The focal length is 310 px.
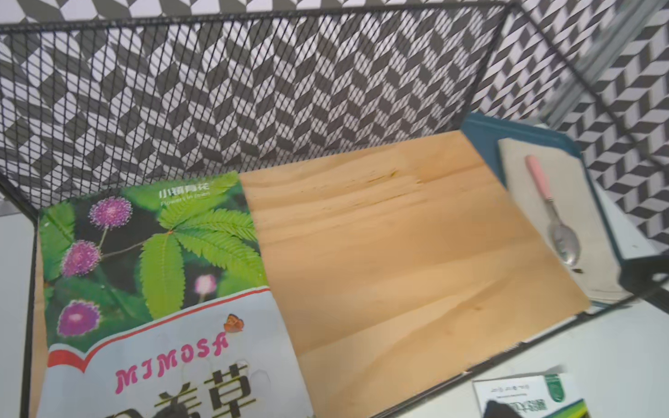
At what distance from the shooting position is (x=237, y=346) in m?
0.137

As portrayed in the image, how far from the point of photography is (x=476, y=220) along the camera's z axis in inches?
8.51

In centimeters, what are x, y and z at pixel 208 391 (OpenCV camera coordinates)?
(-5.4, 7.4, 12.4)

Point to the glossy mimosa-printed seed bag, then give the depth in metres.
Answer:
(160, 323), 0.135 metres

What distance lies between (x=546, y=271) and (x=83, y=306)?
10.24 inches

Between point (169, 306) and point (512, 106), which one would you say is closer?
point (169, 306)

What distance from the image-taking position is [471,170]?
242 mm

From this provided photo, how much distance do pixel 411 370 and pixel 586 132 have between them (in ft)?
2.243

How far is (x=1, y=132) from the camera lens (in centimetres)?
29.7

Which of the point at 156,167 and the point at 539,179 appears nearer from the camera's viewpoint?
the point at 156,167

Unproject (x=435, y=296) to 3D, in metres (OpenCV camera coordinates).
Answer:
(0.058, 0.048, 0.177)

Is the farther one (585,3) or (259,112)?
(585,3)

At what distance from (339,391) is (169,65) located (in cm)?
33.1

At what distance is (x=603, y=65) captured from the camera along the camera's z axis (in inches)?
22.49

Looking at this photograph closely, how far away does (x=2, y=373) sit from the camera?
24.2 centimetres

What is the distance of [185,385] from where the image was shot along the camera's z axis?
0.404 ft

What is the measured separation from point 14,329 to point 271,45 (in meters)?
0.365

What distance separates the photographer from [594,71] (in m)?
0.583
